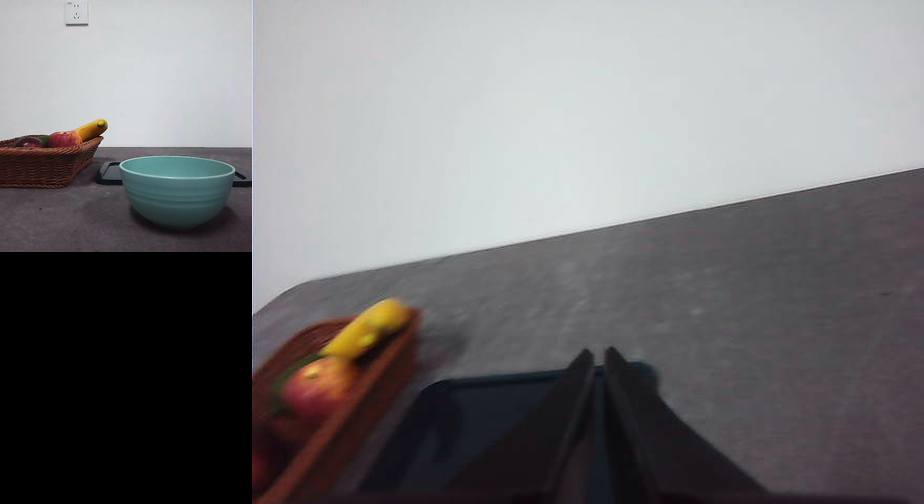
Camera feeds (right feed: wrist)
Find the offset of the black tray @ (463, 421) from the fingertip point, expressed in the gripper frame. Use a full sentence.

Relative to the gripper's fingertips, the black tray @ (463, 421) is positioned 133 millimetres to the left, 259 millimetres down and 277 millimetres forward.

